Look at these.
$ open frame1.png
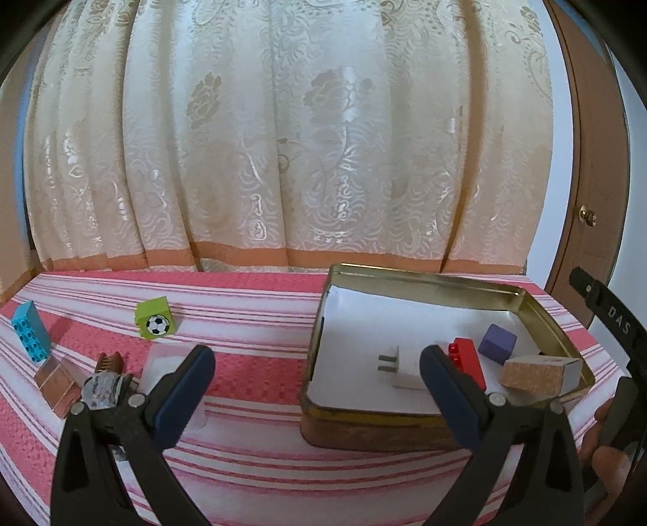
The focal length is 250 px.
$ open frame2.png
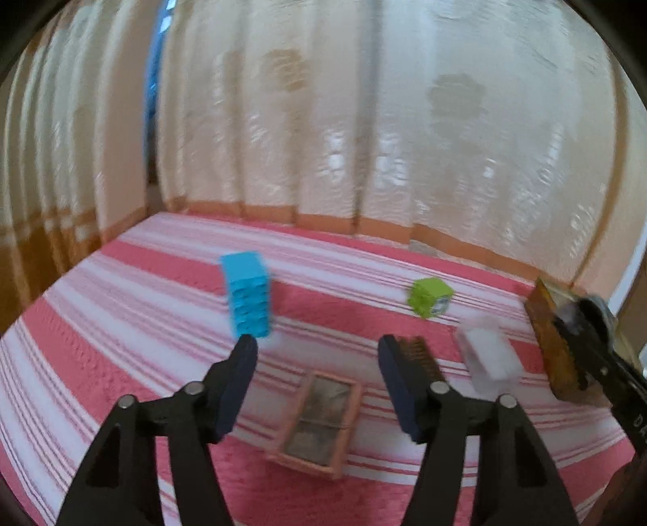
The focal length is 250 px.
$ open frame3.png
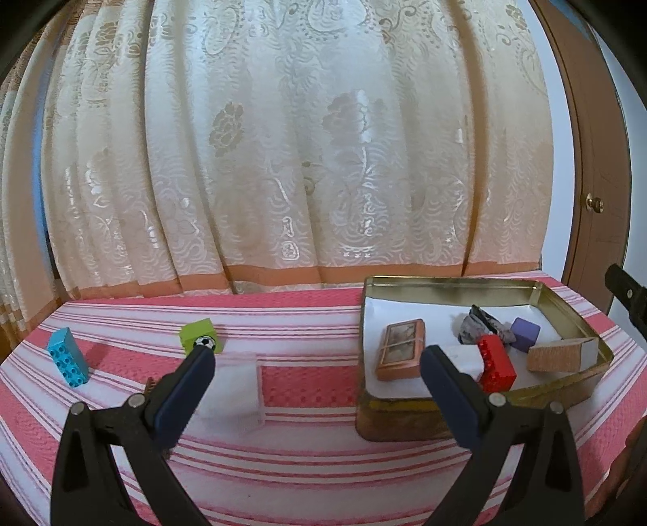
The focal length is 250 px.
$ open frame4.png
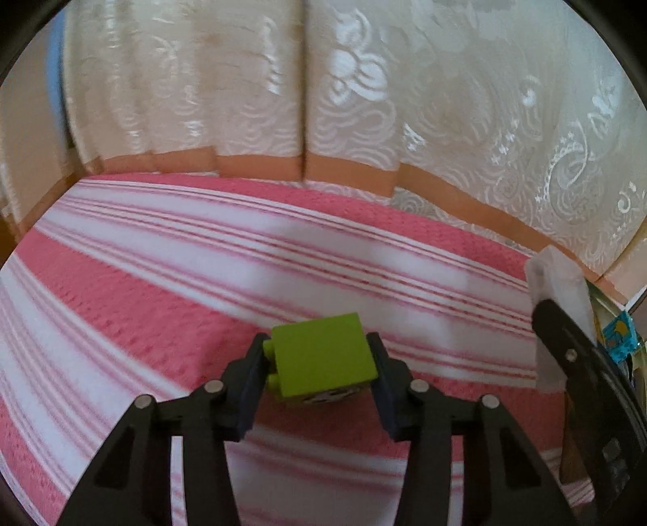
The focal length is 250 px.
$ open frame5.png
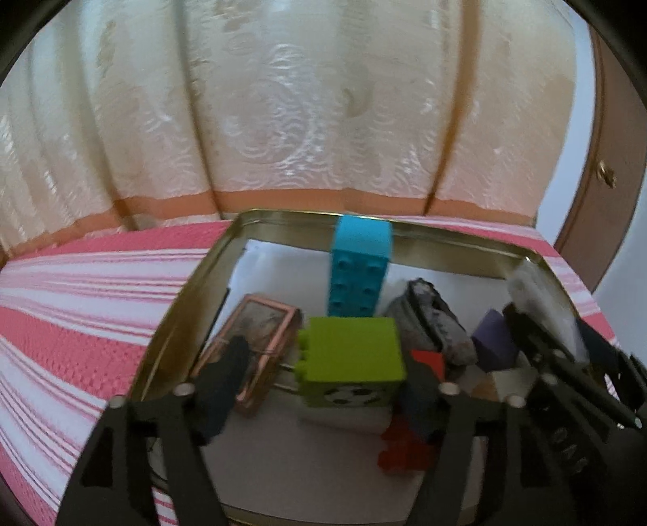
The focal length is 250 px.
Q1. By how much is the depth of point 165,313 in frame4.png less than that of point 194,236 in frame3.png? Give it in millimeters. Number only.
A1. 211

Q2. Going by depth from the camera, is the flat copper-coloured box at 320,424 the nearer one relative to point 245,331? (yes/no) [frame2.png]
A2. Yes.

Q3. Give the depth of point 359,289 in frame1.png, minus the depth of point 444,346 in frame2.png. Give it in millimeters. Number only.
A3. 90

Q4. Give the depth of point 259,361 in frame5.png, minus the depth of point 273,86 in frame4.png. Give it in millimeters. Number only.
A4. -40

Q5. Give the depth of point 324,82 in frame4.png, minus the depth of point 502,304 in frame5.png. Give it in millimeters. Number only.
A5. -31

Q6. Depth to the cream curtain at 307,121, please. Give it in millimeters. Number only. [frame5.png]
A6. 209

